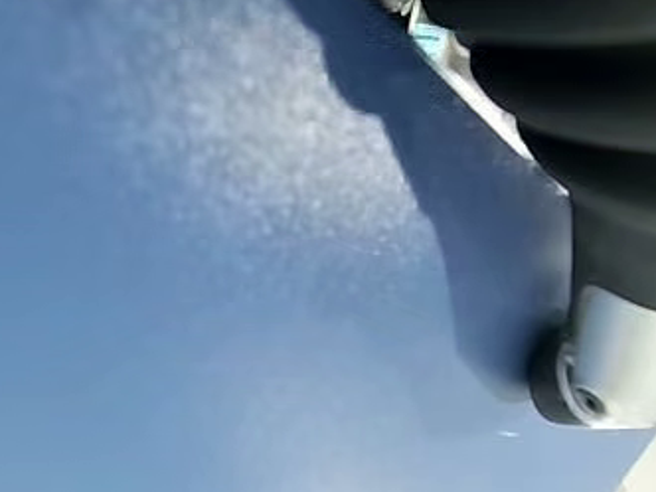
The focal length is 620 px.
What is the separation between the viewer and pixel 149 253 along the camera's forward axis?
75 millimetres

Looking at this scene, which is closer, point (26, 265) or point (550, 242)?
point (26, 265)

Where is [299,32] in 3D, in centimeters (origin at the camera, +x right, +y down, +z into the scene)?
(-0.3, -2.4, 7.4)

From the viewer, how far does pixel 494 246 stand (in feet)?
0.34

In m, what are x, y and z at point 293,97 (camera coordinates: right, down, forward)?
(-0.004, -0.018, 0.076)

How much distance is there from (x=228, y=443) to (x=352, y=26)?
61 millimetres

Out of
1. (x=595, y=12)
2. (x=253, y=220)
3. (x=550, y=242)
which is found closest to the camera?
(x=595, y=12)

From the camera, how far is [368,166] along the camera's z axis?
0.09 m

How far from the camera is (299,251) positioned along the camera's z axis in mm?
85

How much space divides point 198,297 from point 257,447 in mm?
30

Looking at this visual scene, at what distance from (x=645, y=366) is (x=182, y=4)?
7.5cm

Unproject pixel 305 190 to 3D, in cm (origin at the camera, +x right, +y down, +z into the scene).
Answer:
(-0.3, -0.7, 8.2)

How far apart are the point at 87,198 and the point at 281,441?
50 mm

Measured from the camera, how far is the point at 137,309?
3.02 inches

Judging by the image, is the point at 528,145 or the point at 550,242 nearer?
the point at 528,145

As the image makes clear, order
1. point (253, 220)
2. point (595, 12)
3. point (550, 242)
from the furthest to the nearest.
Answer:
point (550, 242)
point (253, 220)
point (595, 12)

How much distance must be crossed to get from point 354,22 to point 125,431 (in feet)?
0.20

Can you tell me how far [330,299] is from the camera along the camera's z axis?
0.297ft

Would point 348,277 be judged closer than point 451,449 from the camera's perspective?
Yes

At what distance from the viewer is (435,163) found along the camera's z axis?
9.1 cm

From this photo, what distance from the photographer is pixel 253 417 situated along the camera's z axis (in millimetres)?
93

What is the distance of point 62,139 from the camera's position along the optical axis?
6.6 cm
